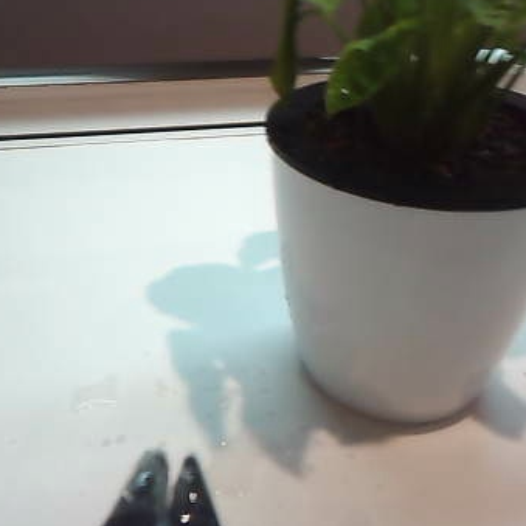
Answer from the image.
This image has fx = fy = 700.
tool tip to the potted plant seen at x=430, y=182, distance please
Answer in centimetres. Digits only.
17.8
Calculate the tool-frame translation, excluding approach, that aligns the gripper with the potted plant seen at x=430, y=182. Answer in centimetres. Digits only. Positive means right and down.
[7.5, 3.6]
